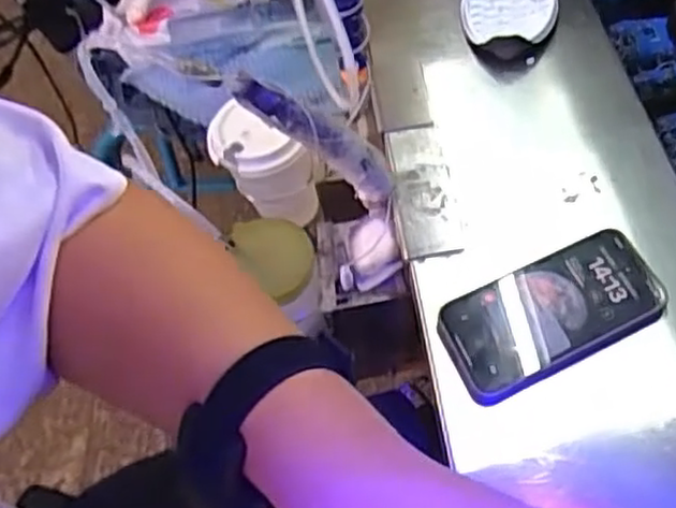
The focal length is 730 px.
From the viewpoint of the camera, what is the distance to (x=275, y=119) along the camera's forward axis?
1.762 feet

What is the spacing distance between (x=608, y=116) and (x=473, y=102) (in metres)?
0.130

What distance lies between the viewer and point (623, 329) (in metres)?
0.517

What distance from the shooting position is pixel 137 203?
1.299ft

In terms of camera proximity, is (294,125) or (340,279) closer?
(294,125)

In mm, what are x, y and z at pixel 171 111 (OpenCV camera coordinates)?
(-187, -172, 917)

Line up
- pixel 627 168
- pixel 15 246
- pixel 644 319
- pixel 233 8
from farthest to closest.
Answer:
pixel 233 8 > pixel 627 168 > pixel 644 319 > pixel 15 246

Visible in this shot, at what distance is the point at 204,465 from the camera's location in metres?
0.341

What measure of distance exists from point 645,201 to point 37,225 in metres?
0.453

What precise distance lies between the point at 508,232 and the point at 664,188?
0.148 meters

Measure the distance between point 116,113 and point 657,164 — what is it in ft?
1.495

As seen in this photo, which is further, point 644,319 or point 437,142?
point 437,142

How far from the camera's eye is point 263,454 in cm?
31.1

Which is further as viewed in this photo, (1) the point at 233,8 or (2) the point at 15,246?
(1) the point at 233,8

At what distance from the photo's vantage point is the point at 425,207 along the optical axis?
23.99 inches

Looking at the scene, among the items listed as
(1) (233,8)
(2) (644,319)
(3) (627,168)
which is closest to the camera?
(2) (644,319)

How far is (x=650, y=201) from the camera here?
588 millimetres

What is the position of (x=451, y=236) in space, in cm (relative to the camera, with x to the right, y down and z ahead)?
(9.2, -1.4, 58.6)

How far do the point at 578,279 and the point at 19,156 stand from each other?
1.213 feet

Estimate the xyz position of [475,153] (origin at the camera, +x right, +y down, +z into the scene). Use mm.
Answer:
(123, -89, 636)

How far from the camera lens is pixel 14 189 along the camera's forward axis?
351 millimetres

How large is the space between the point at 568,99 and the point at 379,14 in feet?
0.746

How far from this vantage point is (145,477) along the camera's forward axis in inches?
25.68
